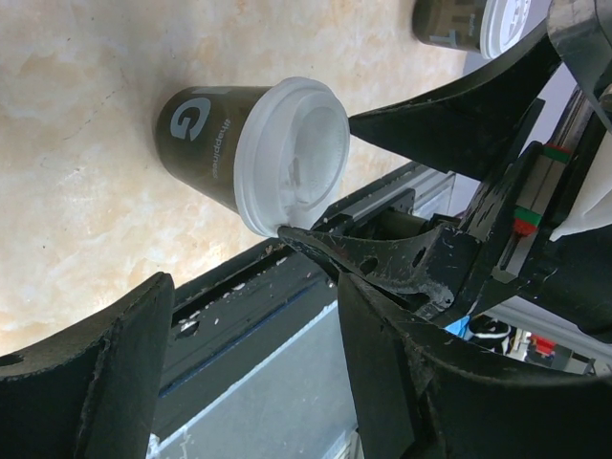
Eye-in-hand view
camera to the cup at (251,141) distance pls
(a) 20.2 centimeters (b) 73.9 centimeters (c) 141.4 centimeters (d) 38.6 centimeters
a
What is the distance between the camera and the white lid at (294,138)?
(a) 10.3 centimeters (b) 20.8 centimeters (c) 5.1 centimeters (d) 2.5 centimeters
b
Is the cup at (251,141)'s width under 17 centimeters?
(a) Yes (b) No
a
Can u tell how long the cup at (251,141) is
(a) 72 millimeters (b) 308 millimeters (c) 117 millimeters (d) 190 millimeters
c
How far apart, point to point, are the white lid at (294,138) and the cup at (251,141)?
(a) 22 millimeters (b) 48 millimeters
a
